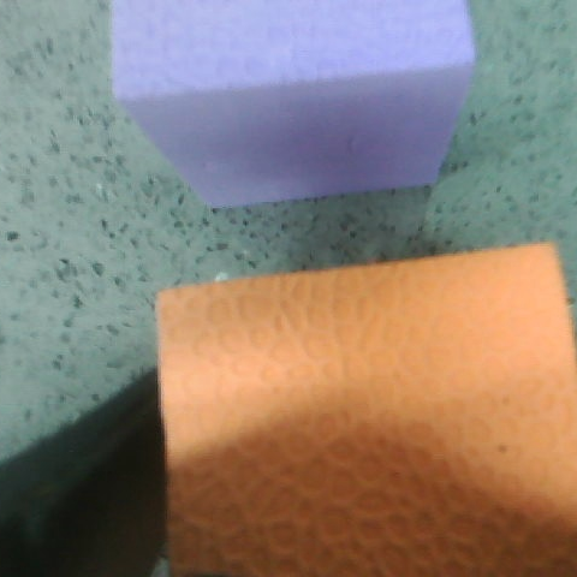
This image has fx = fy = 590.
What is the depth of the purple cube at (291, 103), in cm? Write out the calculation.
True span ≈ 6.1 cm
Edge pixels: (122, 103), (463, 103)
Span in the image = 463 − 122 = 341 px
Depth = focal length × true span / span in the image = 590 × 6.1 / 341 = 10.6 cm
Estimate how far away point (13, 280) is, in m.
0.15
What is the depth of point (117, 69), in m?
0.10
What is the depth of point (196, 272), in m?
0.15
